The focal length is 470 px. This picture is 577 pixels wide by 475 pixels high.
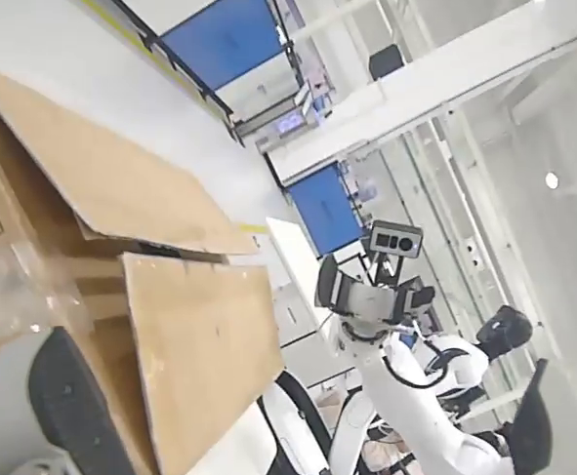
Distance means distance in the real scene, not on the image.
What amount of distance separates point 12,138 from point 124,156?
106mm

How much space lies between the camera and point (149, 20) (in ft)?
13.04

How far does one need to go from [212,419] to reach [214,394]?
1.9 centimetres

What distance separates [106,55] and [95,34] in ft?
0.42

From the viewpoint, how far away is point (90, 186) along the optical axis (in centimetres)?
26.0

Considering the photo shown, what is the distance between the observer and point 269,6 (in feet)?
14.28

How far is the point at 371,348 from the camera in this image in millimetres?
601

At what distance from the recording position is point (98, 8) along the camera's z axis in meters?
3.55

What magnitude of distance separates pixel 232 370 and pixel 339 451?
193.4cm

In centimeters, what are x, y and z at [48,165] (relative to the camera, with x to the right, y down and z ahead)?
(-11.4, -3.4, 23.5)

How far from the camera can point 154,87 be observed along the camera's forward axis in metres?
4.04

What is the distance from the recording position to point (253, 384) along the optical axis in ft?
1.28

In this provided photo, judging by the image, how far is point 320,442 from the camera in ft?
7.03

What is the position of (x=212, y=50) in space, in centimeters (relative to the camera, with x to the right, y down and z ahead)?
(-68.6, -166.1, 464.1)

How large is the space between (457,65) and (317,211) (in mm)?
2592

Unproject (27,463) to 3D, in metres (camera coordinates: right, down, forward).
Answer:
(-0.047, 0.040, 0.078)

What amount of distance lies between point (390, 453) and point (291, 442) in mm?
801

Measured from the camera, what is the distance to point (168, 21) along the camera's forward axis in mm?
4082
